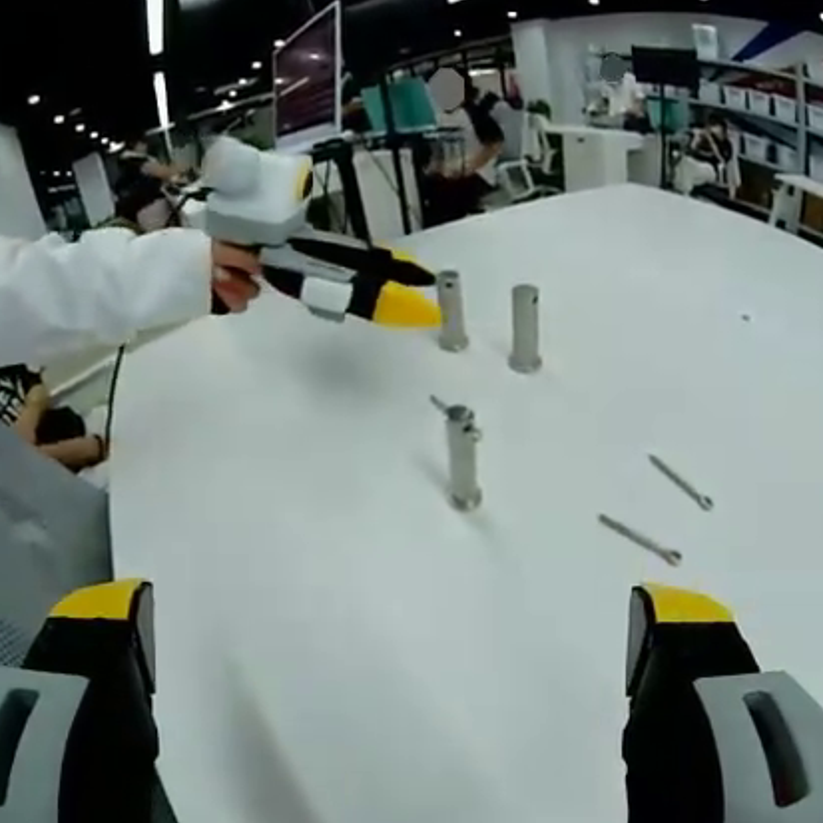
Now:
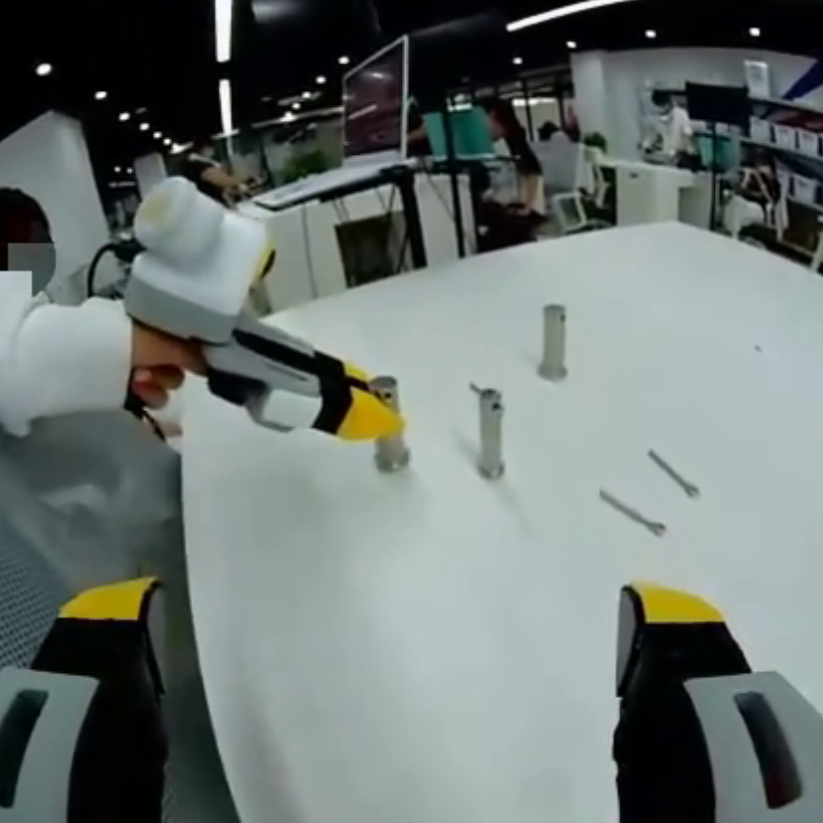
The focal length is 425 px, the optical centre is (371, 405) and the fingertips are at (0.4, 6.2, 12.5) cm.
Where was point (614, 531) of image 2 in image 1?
[620, 562]
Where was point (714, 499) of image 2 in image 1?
[726, 507]
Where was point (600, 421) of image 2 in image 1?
[589, 422]
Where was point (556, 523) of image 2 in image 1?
[552, 562]
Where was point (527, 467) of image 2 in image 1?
[507, 489]
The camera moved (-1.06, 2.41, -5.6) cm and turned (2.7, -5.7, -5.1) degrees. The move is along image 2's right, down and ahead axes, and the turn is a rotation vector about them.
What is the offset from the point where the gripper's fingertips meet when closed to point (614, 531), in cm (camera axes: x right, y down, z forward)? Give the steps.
Match in image 1: (620, 562)
Lens distortion: too large to triangulate
Estimated depth ≈ 21.5 cm
Right of the camera ≈ 14.4 cm
Down from the camera ≈ 7.5 cm
From the fingertips = (right, down, depth) − fingertips = (14.4, 7.5, 21.5) − (0.4, 6.2, 12.5) = (14.0, 1.3, 9.0) cm
Would closing now pinch that exact spot? no
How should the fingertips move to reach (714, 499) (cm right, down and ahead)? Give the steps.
Match in image 1: (726, 507)
Lens distortion: too large to triangulate
Estimated depth ≈ 20.8 cm
Right of the camera ≈ 22.6 cm
Down from the camera ≈ 6.2 cm
From the fingertips = (right, down, depth) − fingertips = (22.6, 6.2, 20.8) − (0.4, 6.2, 12.5) = (22.2, 0.0, 8.3) cm
Would closing now pinch that exact spot? no
